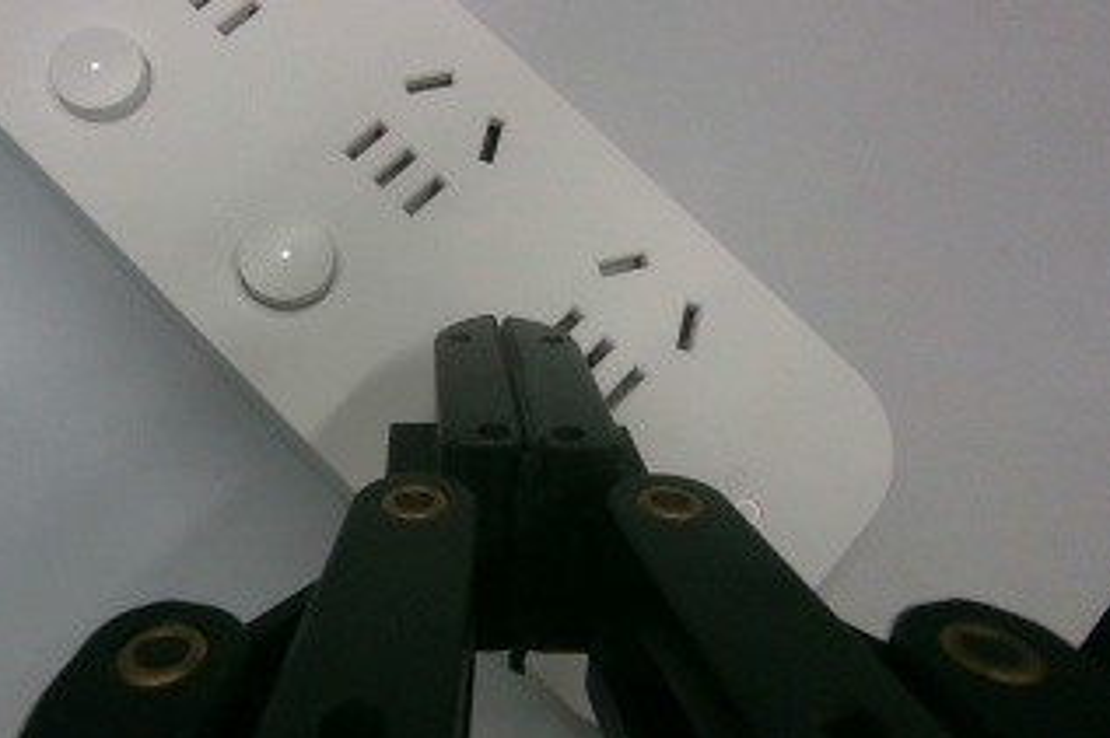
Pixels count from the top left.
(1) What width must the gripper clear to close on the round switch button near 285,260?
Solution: The real width of the round switch button near 285,260 is roughly 0.014 metres.
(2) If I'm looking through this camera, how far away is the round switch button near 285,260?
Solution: The round switch button near 285,260 is at a depth of 0.112 metres.
